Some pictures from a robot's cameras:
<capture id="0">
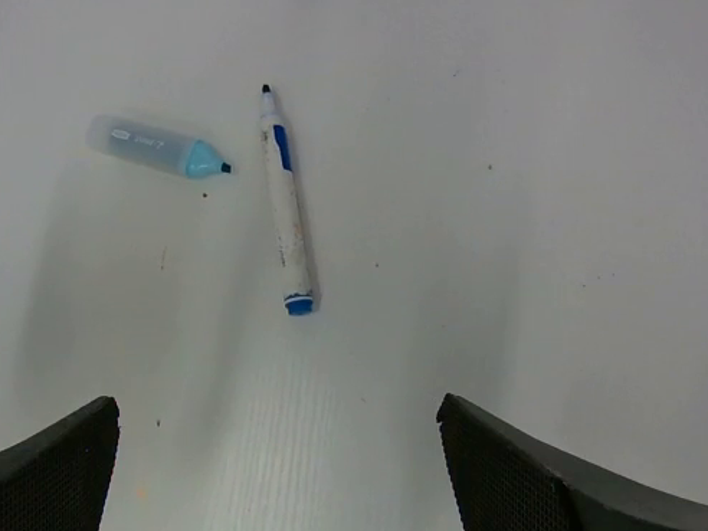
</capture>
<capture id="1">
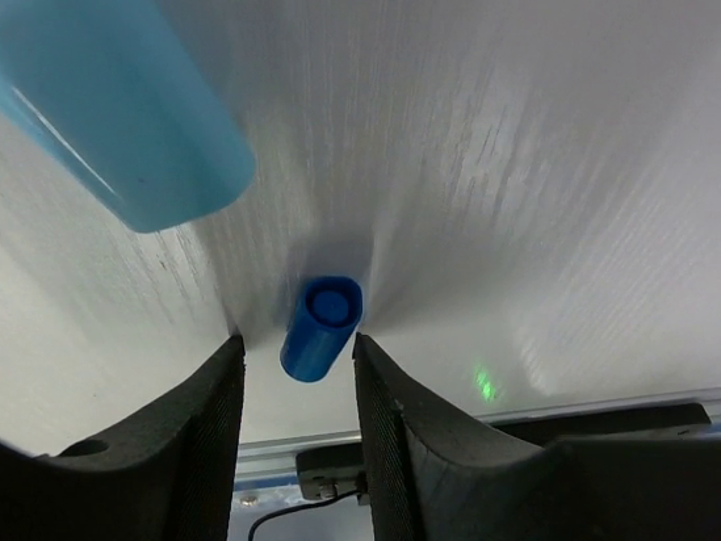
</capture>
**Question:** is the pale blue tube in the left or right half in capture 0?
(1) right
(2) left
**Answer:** 2

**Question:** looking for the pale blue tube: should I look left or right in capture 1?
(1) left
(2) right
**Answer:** 1

